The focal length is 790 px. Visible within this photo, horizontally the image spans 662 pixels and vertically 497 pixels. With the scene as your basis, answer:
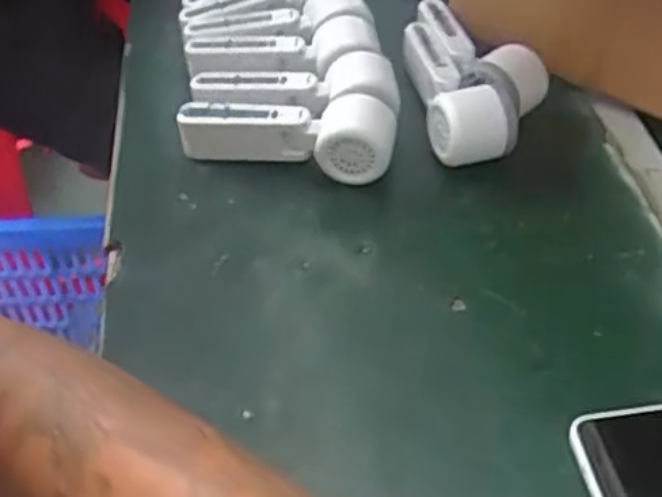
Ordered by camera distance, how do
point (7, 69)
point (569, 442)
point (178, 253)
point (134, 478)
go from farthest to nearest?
point (7, 69)
point (178, 253)
point (569, 442)
point (134, 478)

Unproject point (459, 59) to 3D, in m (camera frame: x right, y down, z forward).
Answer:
(0.108, -0.160, 0.673)

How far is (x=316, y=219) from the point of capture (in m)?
0.602

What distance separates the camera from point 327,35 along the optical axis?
694 millimetres

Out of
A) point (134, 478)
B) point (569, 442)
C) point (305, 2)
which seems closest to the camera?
point (134, 478)

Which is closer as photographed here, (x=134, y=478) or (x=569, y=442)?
(x=134, y=478)

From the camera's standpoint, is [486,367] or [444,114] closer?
[486,367]

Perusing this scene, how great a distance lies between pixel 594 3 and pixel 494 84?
177 millimetres

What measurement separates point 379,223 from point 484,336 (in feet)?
0.395

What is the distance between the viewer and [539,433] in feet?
1.568

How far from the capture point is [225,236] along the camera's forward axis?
22.98 inches

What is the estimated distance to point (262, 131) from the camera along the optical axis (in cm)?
61.6

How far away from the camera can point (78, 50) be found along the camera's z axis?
3.271 feet

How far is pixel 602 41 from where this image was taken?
0.807 m

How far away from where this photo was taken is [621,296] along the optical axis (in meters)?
0.543

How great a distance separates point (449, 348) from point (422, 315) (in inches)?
1.23

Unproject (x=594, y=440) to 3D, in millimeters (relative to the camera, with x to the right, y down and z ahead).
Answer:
(155, 113, 473)

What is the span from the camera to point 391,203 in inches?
23.86

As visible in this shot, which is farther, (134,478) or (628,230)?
(628,230)

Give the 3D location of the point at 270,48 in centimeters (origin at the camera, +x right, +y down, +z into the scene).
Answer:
(-5.3, -17.6, 69.7)

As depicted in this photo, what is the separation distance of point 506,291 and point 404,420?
0.126m

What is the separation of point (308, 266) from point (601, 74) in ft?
1.609

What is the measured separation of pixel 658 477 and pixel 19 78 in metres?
0.866
